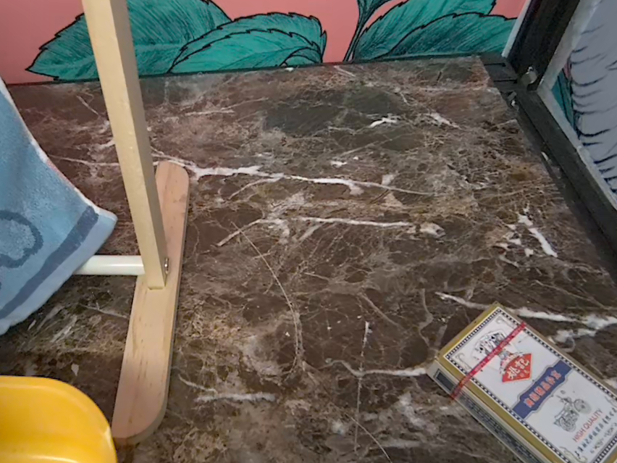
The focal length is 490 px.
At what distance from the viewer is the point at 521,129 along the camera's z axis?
1.576ft

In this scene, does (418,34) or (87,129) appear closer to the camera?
(87,129)

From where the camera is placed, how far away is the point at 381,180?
0.422 meters

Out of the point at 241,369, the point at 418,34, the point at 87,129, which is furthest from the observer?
the point at 418,34

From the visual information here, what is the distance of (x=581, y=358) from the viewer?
33.9 centimetres

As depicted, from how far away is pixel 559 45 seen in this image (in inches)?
22.79

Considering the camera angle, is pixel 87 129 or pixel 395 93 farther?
pixel 395 93

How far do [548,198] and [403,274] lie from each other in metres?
0.137

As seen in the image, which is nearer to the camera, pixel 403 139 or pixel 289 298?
pixel 289 298

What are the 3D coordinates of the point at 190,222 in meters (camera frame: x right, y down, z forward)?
(-0.094, -0.006, 0.374)

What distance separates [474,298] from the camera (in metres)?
0.357

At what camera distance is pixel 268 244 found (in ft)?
1.207

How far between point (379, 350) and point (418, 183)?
0.151 meters

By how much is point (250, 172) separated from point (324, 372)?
0.178 meters

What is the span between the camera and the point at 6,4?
46.1cm

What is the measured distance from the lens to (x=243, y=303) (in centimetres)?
33.2

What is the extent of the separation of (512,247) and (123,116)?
28.7cm

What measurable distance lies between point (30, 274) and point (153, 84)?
26.3 cm

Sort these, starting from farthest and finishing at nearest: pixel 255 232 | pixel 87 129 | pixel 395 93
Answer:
pixel 395 93, pixel 87 129, pixel 255 232

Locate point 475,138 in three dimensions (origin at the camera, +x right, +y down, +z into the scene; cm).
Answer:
(13.4, -7.3, 46.7)

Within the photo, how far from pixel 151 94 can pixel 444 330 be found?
336 millimetres

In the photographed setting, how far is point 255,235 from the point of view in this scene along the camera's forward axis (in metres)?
0.372

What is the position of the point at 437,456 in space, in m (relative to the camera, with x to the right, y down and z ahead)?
(0.066, 0.115, 0.287)
